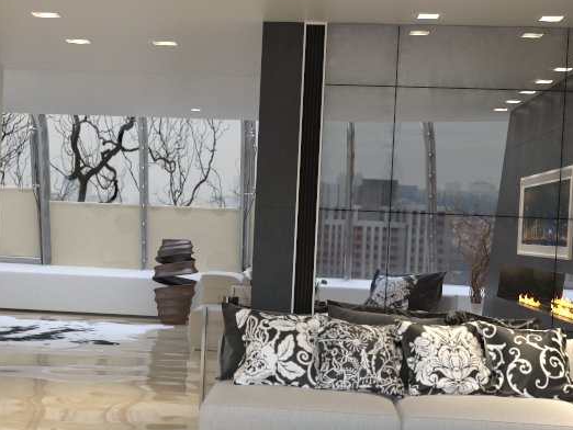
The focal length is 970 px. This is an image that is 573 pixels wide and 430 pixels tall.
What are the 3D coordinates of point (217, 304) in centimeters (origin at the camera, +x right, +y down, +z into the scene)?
(-50, 65, 707)

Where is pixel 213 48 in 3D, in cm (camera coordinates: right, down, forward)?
(-61, -137, 808)

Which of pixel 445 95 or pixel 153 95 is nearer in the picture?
pixel 445 95

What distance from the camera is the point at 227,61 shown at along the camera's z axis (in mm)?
8691

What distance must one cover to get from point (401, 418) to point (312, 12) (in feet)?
9.11

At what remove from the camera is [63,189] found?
1486 cm

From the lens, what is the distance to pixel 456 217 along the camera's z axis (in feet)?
22.7

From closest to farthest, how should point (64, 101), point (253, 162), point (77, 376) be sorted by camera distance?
point (77, 376) → point (64, 101) → point (253, 162)

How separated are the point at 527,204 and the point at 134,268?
9183 millimetres

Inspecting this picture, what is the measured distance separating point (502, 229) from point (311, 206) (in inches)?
52.3

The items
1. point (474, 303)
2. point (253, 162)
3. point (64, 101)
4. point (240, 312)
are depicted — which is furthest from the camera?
point (253, 162)

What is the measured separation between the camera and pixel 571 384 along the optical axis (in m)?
6.22

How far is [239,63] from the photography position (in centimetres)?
873

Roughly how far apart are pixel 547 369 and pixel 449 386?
0.64m

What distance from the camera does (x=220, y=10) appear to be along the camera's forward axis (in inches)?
262

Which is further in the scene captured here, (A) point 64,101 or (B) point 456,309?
(A) point 64,101

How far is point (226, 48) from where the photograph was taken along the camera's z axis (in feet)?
26.4

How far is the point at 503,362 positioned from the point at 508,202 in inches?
48.2

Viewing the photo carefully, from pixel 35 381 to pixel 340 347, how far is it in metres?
3.51

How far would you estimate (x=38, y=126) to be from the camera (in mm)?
14320

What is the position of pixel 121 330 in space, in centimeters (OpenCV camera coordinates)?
(-218, 153, 1270)

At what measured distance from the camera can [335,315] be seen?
660 cm

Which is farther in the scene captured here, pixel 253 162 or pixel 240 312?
pixel 253 162
